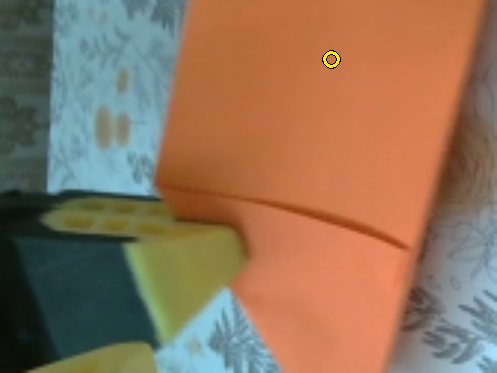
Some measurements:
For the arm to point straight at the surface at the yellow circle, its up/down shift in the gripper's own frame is 0.019 m up.
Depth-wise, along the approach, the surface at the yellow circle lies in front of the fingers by 0.111 m.
